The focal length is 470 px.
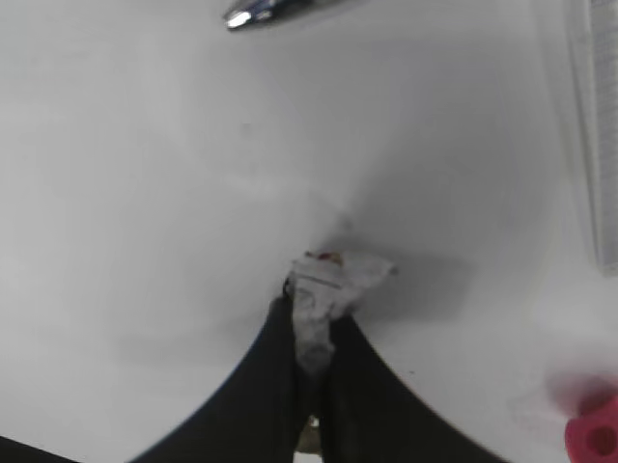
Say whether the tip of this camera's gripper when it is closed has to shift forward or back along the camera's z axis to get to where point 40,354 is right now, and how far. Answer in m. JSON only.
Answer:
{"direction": "forward", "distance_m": 0.019}

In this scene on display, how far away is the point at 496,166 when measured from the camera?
0.334ft

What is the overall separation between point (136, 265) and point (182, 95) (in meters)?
0.048

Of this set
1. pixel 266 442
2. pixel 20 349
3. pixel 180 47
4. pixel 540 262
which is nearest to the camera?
pixel 266 442

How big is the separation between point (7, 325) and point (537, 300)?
0.144m

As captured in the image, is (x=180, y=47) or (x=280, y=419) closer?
(x=280, y=419)

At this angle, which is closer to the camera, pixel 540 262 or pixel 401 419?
pixel 401 419

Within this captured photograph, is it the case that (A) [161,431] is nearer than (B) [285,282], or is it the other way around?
(B) [285,282]

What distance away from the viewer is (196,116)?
0.100 m

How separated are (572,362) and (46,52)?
147mm

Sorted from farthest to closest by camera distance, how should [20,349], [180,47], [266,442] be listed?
[20,349] > [180,47] > [266,442]

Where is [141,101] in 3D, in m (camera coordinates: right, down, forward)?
(-0.035, -0.023, 0.099)

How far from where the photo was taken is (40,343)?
0.138 meters

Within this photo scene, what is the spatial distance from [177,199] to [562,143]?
0.084 m

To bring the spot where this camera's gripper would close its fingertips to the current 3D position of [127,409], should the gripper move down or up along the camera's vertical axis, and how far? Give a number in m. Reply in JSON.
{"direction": "down", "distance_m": 0.037}

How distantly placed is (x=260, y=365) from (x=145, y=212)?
0.160 ft

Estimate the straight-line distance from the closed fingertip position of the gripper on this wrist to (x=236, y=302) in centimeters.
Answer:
1.9

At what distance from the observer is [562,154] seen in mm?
99

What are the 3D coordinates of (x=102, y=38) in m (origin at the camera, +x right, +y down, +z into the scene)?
(-0.041, -0.034, 0.093)

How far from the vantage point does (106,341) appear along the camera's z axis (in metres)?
0.136

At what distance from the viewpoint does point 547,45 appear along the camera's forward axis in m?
0.088

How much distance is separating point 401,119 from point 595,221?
50 mm

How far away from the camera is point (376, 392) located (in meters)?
0.077

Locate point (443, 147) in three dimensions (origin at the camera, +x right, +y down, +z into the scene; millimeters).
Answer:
(28, -14, 100)

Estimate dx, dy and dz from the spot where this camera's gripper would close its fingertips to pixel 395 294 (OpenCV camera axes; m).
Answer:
(0.023, -0.005, 0.000)

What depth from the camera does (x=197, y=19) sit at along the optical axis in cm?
9.0

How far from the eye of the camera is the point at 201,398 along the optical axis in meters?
0.146
